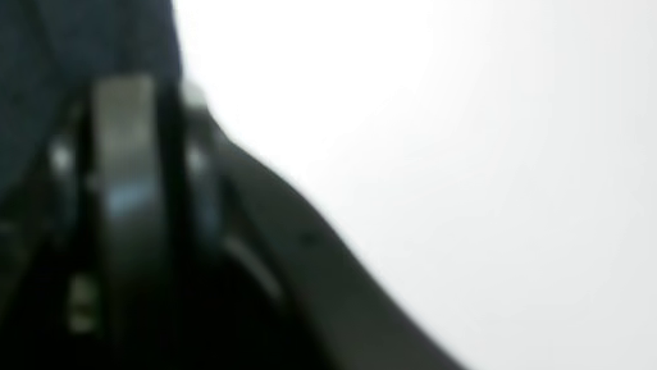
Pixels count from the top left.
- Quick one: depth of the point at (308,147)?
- 11.5 cm.
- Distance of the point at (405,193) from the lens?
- 11.3 cm.
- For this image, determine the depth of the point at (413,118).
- 11.6 cm.
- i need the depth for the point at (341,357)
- 6.6 cm.
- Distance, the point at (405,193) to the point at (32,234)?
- 5.7 cm.
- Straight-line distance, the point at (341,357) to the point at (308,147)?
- 5.3 cm.
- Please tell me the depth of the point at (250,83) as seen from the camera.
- 11.8 cm.
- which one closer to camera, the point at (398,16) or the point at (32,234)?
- The point at (32,234).
